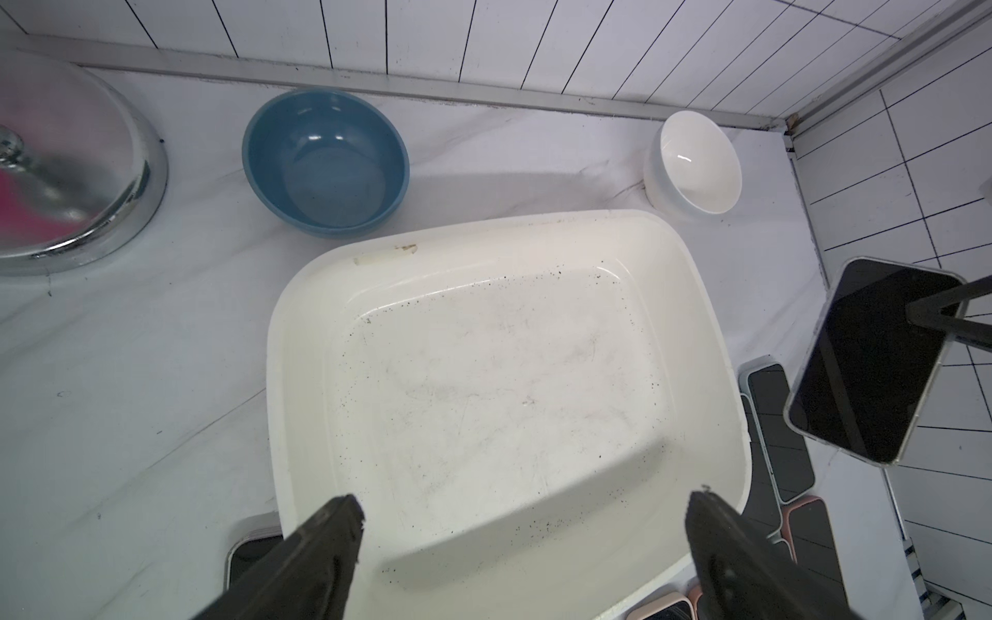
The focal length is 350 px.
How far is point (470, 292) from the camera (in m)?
0.333
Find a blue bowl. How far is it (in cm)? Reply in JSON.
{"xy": [325, 160], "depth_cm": 30.7}
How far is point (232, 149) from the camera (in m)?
0.289
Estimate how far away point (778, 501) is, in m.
0.407
